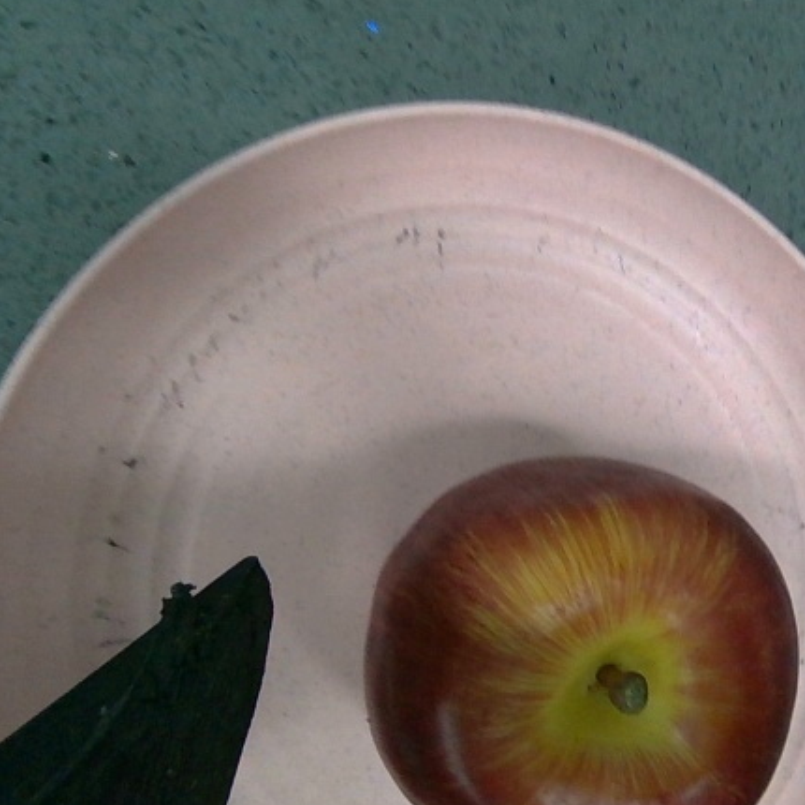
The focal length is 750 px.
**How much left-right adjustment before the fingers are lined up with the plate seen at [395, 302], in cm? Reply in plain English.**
I need to move sideways to line up with the plate seen at [395, 302], and the move is 3.7 cm to the left.

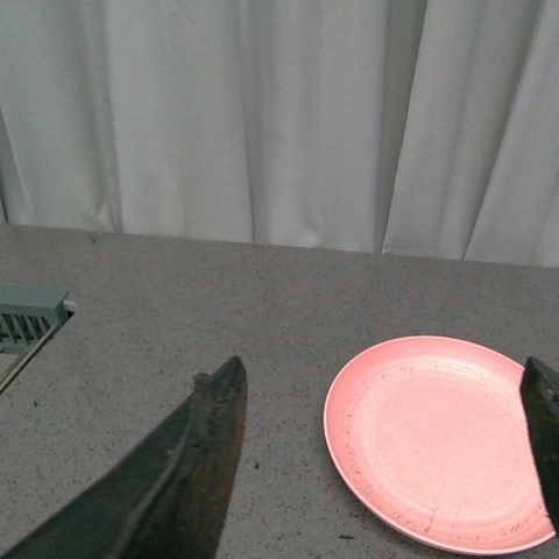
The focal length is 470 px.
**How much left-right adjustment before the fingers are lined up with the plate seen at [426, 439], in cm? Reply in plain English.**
I need to move sideways to line up with the plate seen at [426, 439], and the move is 7.4 cm to the right.

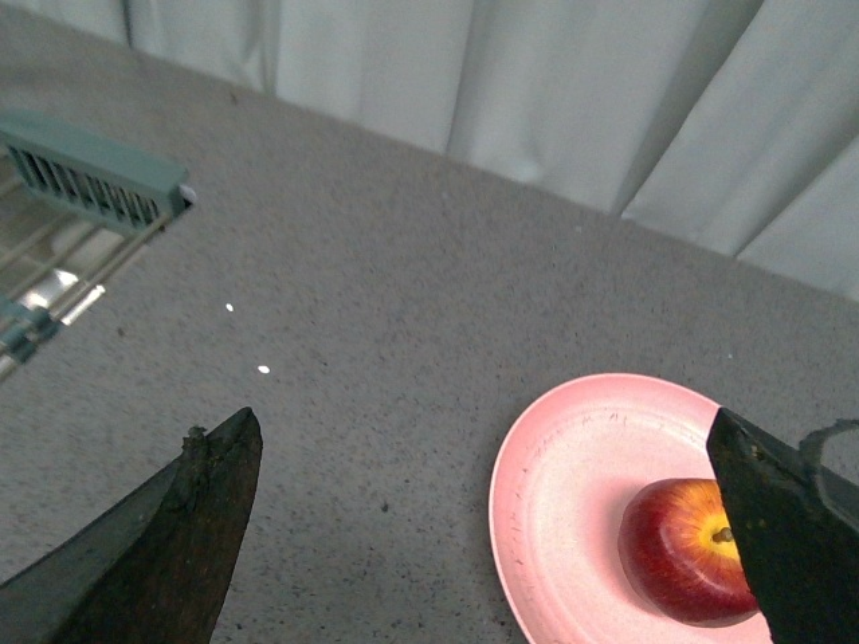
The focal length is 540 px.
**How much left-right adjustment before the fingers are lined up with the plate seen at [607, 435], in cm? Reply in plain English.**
I need to move sideways to line up with the plate seen at [607, 435], and the move is 11.7 cm to the right.

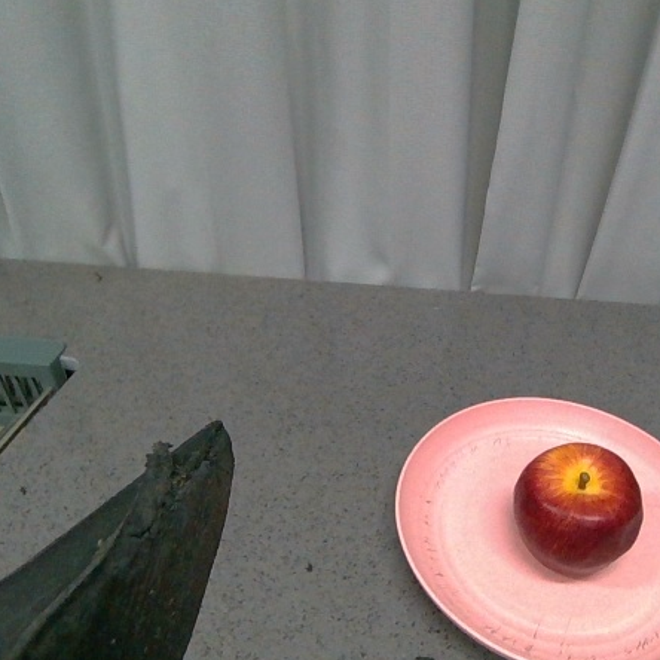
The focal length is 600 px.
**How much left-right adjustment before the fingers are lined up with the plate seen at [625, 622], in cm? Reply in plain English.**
I need to move sideways to line up with the plate seen at [625, 622], and the move is 11.8 cm to the right.

